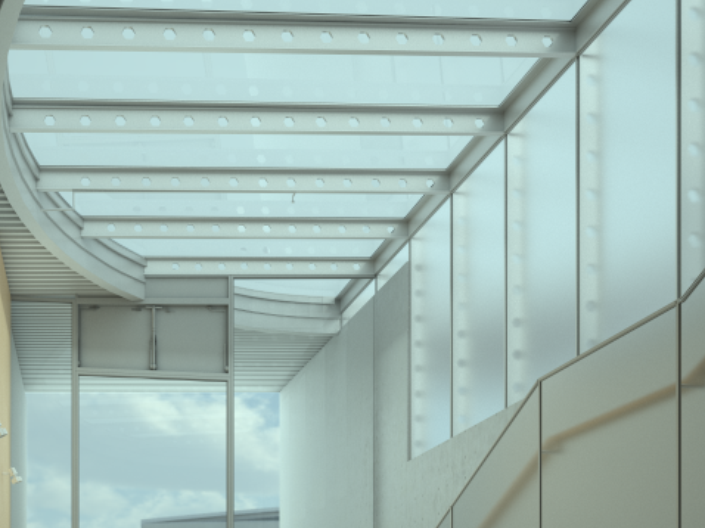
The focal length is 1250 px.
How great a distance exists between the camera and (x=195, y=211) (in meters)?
15.0

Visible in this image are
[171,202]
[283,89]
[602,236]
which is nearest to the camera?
[602,236]

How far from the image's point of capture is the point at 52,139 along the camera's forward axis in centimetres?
1255

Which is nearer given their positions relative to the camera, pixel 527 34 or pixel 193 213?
pixel 527 34

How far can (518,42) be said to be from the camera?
1091 centimetres

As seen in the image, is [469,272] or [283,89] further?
[469,272]

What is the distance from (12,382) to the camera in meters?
16.0

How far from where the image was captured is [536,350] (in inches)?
442

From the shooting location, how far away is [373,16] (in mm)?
10567

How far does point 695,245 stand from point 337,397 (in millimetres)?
8786

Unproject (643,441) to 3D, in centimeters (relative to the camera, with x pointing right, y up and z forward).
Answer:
(124, -74, 537)

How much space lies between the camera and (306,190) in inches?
545

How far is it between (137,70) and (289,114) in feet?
5.17

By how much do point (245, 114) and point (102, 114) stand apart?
1.27 meters

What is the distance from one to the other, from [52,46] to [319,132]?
114 inches

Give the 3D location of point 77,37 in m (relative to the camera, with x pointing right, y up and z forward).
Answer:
(-2.04, 1.59, 10.11)

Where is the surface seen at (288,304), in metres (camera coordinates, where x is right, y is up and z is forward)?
(-0.84, -0.54, 17.05)

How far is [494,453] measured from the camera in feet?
23.7

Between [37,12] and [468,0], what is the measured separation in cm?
320

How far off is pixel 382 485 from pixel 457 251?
374 cm

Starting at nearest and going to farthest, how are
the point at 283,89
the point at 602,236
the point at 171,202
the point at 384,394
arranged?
the point at 602,236
the point at 283,89
the point at 171,202
the point at 384,394

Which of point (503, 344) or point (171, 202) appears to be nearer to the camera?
point (503, 344)

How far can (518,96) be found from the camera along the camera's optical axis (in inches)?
483
